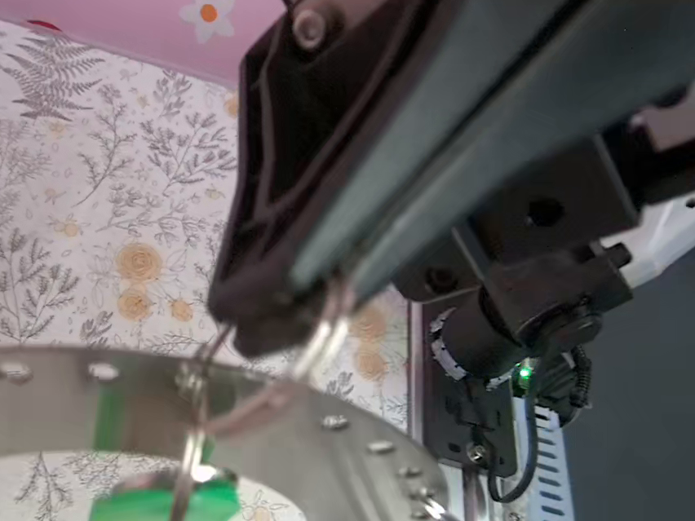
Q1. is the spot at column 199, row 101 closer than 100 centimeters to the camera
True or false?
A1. true

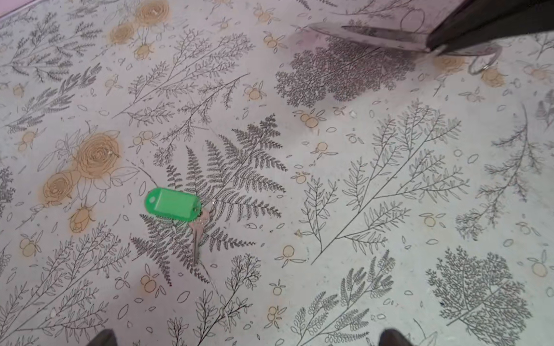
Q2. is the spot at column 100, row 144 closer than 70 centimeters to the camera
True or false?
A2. true

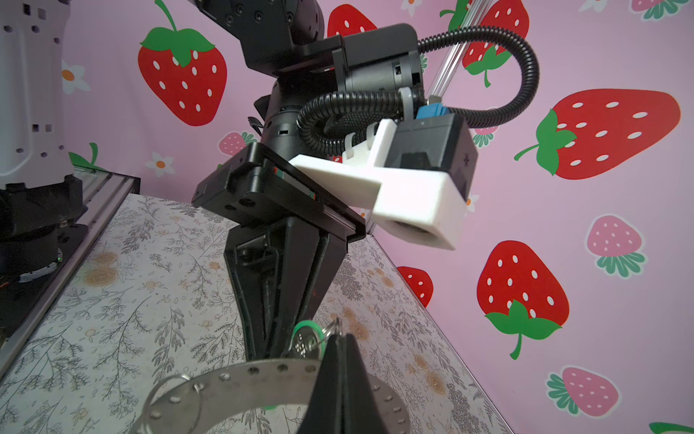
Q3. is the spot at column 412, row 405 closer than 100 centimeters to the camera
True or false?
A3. true

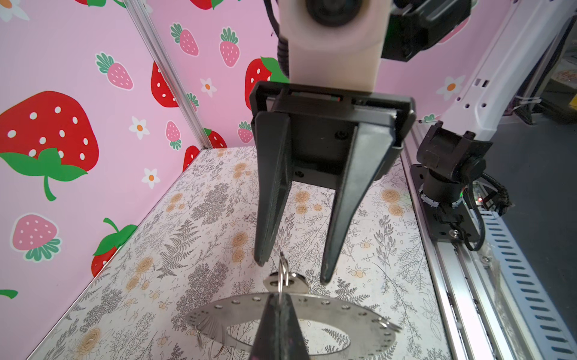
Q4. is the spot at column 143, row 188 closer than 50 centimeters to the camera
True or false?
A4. false

